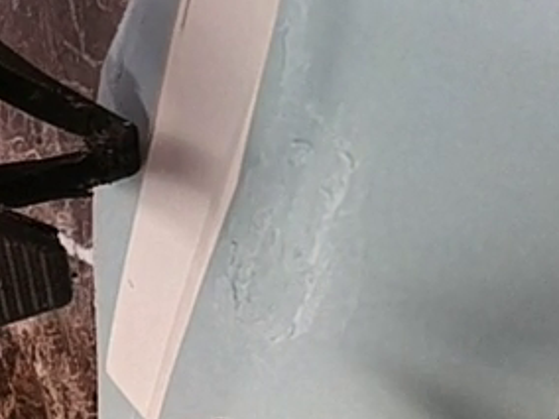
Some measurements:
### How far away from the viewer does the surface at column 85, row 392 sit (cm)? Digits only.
22.9

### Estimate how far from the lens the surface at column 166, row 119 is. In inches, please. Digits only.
7.1

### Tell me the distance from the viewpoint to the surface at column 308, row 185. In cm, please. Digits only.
13.6

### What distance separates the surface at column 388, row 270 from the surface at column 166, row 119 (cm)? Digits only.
8.5

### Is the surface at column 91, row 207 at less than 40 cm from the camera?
yes

